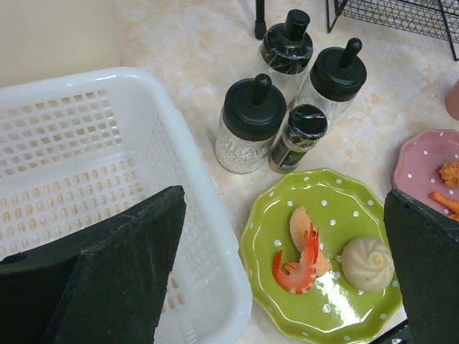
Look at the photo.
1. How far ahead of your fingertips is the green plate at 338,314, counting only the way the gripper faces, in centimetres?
2.4 centimeters or so.
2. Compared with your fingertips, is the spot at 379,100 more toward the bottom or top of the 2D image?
The spot at 379,100 is nearer the top of the 2D image than the fingertips.
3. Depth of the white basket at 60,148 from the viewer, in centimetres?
Around 34.6 centimeters.
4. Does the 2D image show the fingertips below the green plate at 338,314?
No.
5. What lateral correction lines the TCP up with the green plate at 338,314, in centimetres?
About 6.1 centimeters to the right, I think.
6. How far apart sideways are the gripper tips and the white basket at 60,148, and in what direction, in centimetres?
About 22.4 centimeters to the left.
